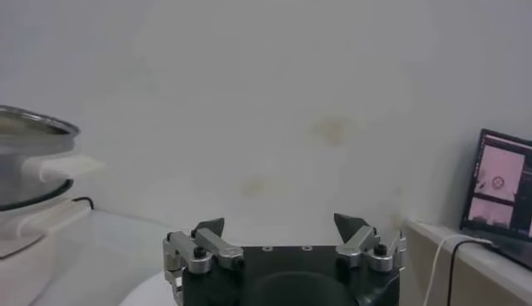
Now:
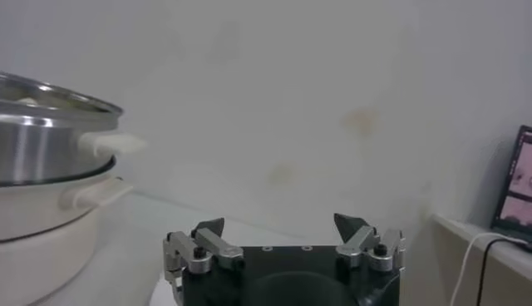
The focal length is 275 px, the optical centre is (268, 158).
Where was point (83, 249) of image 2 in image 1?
[35, 279]
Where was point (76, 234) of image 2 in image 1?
[24, 265]
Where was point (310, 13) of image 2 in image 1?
[276, 26]
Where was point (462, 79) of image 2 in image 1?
[425, 86]
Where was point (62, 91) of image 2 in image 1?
[14, 110]
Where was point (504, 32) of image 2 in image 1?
[460, 41]
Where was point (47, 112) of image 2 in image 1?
out of view
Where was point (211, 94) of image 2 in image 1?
[180, 108]
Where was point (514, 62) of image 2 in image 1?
[471, 70]
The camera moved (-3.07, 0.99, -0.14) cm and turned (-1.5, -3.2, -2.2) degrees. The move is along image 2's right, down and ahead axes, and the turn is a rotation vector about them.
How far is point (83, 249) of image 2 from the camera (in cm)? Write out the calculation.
In image 1: (35, 279)
Lens distortion: small
Corrected for the turn = (35, 279) rotated by (1.5, 3.2, 2.2) degrees = (58, 257)
Shift in x = 58 - 83 = -25 px
Pixels from centre = 58 - 268 = -210 px
Depth = (focal length × move right - pixels from centre × move ahead) / shift = (275 × (-3.07) - (-210) × (-0.14)) / (-25) = (-844.25 - 29.4) / (-25) = -873.65 / (-25) = 34.9 cm
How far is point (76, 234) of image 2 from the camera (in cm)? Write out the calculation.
In image 1: (24, 265)
Lens distortion: small
Corrected for the turn = (24, 265) rotated by (1.5, 3.2, 2.2) degrees = (49, 244)
Shift in x = 49 - 76 = -27 px
Pixels from centre = 49 - 268 = -219 px
Depth = (focal length × move right - pixels from centre × move ahead) / shift = (275 × (-3.07) - (-219) × (-0.14)) / (-27) = (-844.25 - 30.66) / (-27) = -874.91 / (-27) = 32.4 cm
